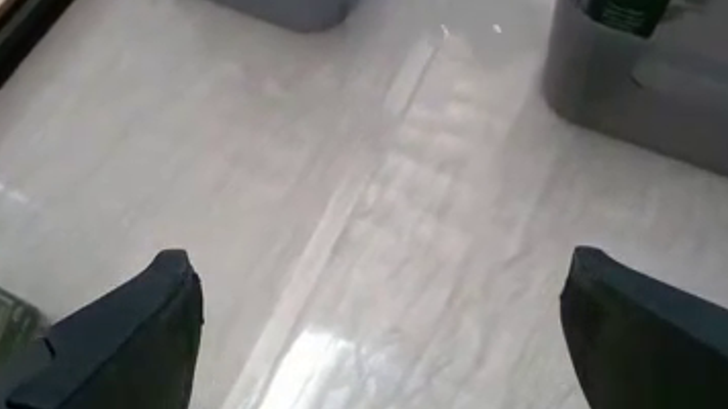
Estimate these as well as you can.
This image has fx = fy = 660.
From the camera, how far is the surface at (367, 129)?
338 mm
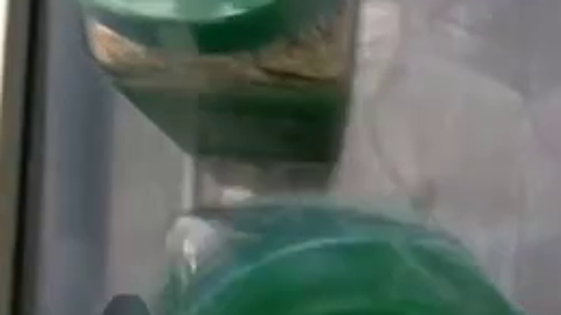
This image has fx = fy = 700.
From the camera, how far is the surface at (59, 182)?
181 mm
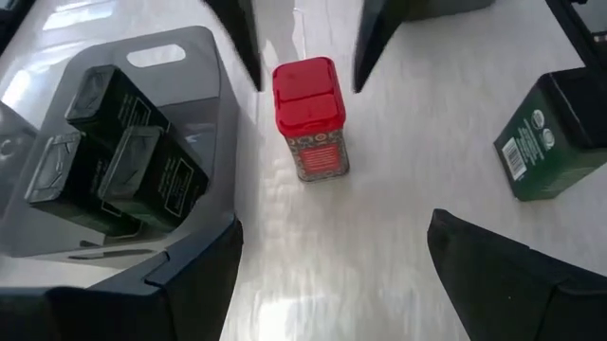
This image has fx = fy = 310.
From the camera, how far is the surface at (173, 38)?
277 mm
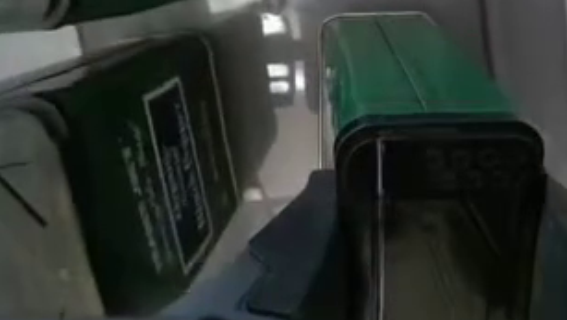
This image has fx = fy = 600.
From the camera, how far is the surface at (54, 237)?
105 mm
